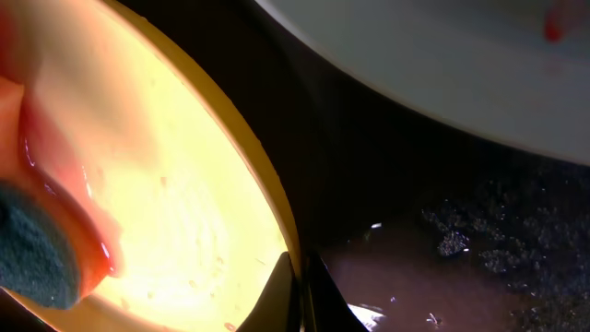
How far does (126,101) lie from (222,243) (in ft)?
0.20

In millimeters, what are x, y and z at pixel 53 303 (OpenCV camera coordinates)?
(-113, 66, 140)

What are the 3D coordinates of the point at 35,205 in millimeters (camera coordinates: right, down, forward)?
(-110, 17, 127)

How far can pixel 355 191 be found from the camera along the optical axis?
8.9 centimetres

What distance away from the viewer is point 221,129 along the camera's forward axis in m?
0.08

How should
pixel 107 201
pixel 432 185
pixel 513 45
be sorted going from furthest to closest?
pixel 107 201 > pixel 432 185 > pixel 513 45

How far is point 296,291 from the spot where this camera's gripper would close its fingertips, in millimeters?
21

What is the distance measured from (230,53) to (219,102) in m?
0.01

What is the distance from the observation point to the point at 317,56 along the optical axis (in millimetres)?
76

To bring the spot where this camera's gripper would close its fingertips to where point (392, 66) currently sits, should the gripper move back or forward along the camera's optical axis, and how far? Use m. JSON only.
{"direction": "back", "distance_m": 0.025}

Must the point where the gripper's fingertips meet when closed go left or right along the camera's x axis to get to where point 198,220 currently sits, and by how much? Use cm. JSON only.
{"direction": "left", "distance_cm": 3.5}

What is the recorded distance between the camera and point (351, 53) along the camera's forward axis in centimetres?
7.1

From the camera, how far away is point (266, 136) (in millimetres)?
89

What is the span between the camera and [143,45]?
0.278 feet

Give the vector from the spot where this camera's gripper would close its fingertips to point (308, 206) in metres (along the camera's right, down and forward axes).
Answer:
(0.005, -0.022, 0.001)

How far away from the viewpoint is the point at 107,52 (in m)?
0.09

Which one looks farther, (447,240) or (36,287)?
(36,287)

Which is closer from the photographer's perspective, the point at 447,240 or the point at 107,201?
the point at 447,240

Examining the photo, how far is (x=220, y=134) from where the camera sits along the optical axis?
0.294 ft

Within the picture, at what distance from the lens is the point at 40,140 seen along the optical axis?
119mm

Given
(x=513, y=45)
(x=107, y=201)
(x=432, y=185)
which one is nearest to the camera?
(x=513, y=45)

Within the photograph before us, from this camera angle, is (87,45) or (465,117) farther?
(87,45)

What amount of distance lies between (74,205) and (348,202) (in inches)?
4.79

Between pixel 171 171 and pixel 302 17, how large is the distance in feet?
0.22

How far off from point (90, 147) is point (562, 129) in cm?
14.4

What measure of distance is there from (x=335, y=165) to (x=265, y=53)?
3.6 cm

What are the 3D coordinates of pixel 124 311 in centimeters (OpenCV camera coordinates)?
(-8.8, 7.7, 15.5)
